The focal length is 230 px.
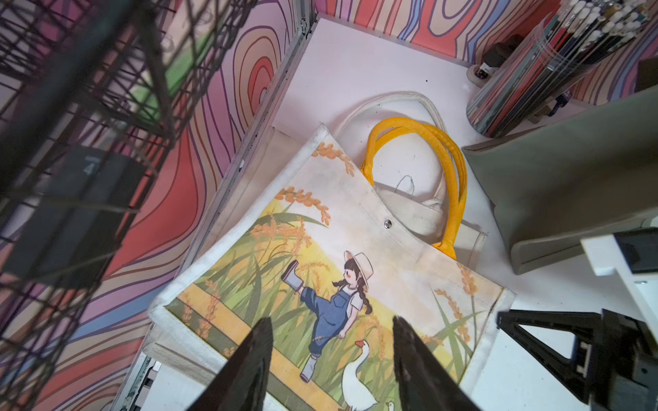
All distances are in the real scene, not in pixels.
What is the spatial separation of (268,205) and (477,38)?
0.482 metres

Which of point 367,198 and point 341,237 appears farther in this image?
point 367,198

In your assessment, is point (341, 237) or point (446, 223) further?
point (446, 223)

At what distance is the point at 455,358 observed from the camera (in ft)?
0.888

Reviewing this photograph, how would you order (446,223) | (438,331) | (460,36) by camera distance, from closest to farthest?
(438,331), (446,223), (460,36)

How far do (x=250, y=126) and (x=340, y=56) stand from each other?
212 millimetres

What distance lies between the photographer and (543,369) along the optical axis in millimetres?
312

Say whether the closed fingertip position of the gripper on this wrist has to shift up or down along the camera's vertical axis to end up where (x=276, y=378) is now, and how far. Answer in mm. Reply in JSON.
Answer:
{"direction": "down", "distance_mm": 129}

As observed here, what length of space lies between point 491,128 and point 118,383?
668mm

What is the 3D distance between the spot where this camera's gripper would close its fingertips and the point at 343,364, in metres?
0.211

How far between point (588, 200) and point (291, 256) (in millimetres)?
344

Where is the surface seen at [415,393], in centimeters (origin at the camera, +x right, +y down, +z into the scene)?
(2.4, 5.2, 6.6)

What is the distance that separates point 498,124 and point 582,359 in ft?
1.009

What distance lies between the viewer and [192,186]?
335mm

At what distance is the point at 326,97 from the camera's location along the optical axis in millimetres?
411

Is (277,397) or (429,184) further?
(429,184)

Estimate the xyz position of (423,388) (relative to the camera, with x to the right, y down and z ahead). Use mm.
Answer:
(24, 46, 60)

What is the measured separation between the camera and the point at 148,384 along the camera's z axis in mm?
301

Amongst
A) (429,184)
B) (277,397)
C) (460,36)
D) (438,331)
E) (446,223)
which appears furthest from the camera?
(460,36)

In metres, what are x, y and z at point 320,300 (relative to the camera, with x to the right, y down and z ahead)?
(-0.012, 0.112, 0.277)

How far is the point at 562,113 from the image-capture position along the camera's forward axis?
43.0cm

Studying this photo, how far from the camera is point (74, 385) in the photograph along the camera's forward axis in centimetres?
25.1

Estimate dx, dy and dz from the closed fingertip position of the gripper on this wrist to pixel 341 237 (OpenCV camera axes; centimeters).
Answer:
(1.5, -0.6, 20.7)

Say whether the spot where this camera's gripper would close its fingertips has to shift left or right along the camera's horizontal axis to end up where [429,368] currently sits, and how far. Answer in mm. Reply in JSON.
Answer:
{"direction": "right", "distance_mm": 28}

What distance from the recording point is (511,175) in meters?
0.337

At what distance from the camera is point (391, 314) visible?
0.934 ft

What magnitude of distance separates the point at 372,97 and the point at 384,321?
1.125 feet
